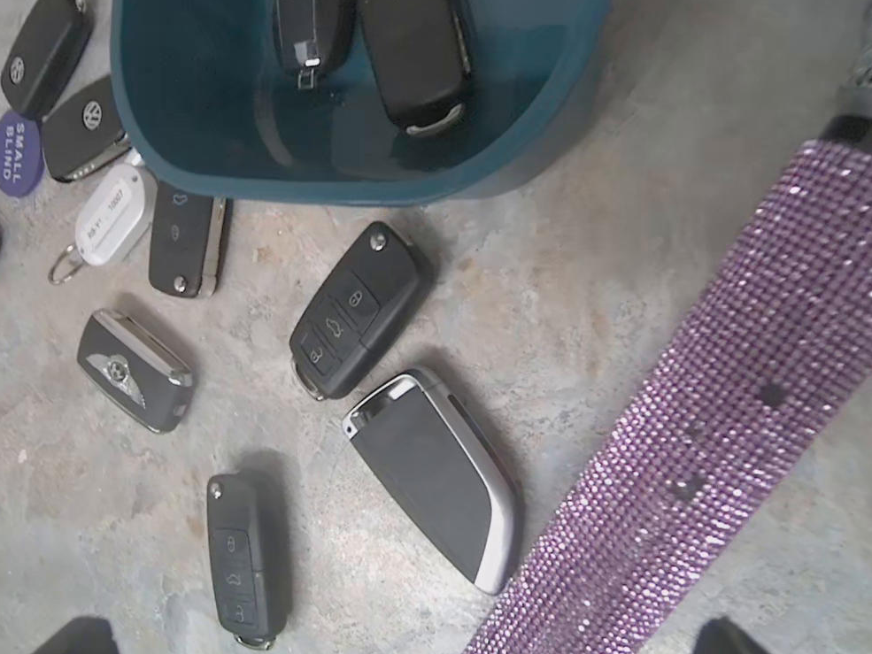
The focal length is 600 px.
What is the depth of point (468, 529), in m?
0.209
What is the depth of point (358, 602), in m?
0.242
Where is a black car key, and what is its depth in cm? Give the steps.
Pixel: (359, 311)
Edge pixels: (303, 385), (408, 245)
Apparent size = √((408 - 303)² + (385 - 245)²) = 175 px
Physical size ≈ 6.8 cm
Depth = focal length × physical size / apparent size = 600 × 6.8 / 175 = 23.3 cm
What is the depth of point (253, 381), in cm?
26.7
